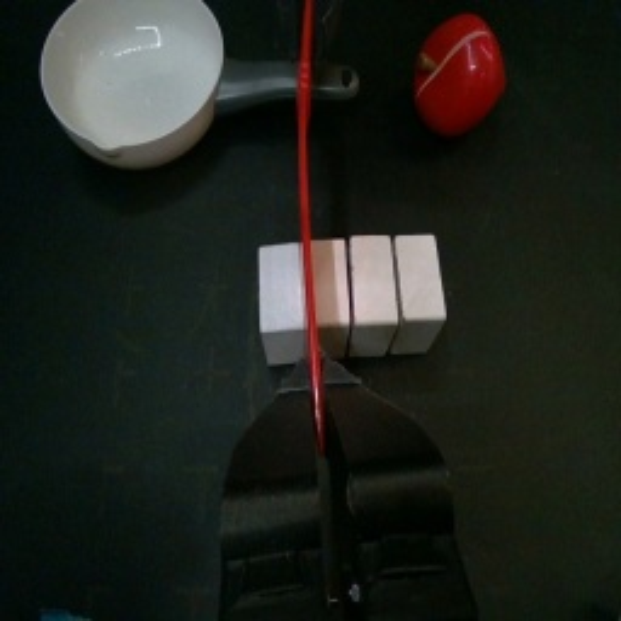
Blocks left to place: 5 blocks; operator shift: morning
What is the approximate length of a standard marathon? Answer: About 42.2 kilometres
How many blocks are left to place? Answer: 5 blocks
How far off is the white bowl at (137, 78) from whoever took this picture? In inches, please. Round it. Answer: approx. 11 inches
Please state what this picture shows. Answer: The picture shows a white pan with a grey handle, a shiny red apple-like object and a row of pale blocks on a dark surface, with a black gripper and a thin red strip in front.
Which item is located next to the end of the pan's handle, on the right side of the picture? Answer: A shiny red, apple-like object is next to the end of the pan's handle.
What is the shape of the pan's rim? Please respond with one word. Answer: Round
